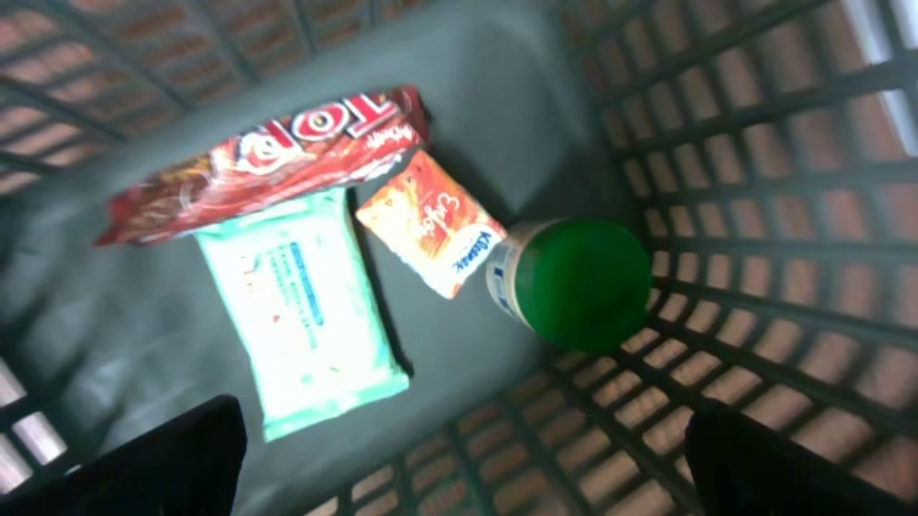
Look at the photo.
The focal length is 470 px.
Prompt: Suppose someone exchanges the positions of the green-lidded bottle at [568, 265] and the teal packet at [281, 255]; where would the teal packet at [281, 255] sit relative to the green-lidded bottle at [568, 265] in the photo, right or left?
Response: right

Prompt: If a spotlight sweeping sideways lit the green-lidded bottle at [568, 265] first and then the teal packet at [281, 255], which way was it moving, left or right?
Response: left

